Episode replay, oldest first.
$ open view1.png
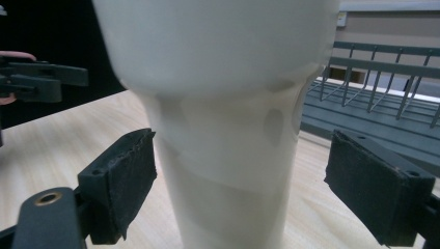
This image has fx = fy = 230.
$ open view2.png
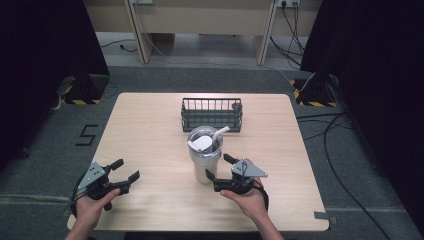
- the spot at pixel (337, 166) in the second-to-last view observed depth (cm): 8.9
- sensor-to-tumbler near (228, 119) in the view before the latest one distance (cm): 8.2
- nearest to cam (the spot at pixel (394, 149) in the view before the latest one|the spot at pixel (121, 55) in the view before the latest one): spot at pixel (121, 55) in the view before the latest one
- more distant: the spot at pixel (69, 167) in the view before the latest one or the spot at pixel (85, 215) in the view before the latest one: spot at pixel (69, 167) in the view before the latest one
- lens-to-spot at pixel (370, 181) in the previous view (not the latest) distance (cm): 7.3
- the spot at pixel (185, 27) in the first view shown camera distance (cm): 6.1
